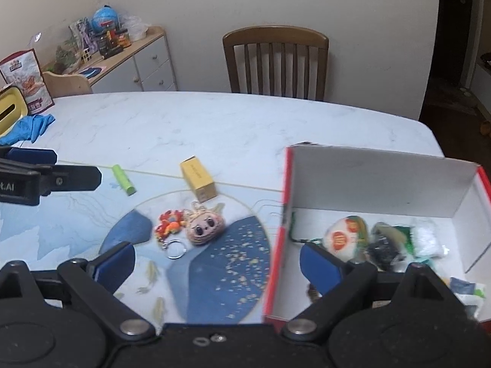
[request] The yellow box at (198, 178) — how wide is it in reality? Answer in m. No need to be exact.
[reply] 0.04m.
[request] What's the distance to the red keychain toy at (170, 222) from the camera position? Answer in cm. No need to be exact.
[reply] 39cm.
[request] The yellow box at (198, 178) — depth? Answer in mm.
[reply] 424mm.
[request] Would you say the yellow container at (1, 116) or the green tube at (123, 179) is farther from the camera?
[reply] The yellow container.
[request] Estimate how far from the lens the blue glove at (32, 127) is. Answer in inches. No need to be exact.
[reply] 27in.
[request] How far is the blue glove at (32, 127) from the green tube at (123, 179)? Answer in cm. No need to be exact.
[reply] 45cm.
